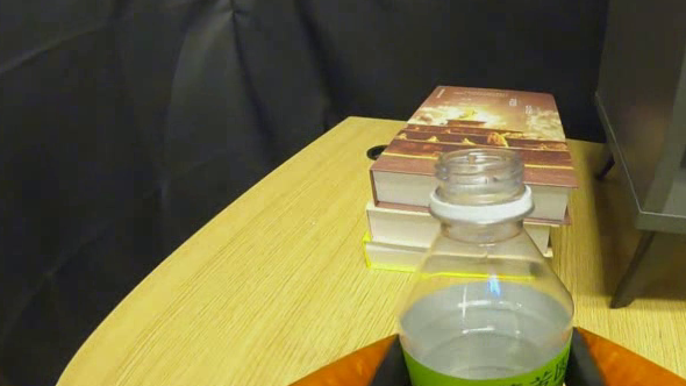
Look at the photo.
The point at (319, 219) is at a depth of 45.4 cm.
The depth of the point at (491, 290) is 10.7 cm.
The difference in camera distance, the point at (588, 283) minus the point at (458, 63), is -35.7 cm.
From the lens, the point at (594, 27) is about 45.6 cm away.
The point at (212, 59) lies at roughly 77.0 cm from the camera.
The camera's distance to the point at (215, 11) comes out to 73.5 cm.
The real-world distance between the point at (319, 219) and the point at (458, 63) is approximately 43.5 cm.
